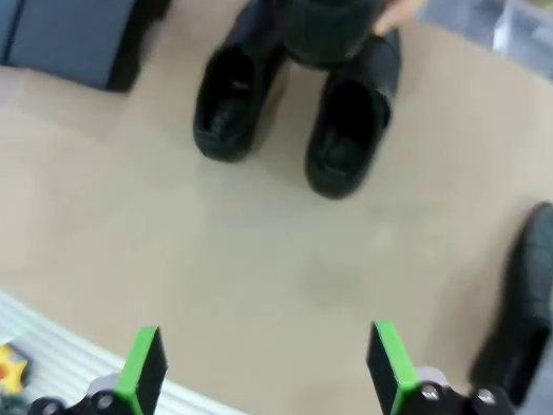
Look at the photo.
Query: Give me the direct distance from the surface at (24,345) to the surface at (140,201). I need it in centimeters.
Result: 49 cm
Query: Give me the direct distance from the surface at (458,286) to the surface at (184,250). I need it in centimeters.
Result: 37 cm
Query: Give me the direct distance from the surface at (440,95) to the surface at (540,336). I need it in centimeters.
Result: 34 cm
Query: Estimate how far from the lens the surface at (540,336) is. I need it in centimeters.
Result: 38 cm
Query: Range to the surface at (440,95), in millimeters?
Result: 467 mm
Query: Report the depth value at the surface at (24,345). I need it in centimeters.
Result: 66 cm
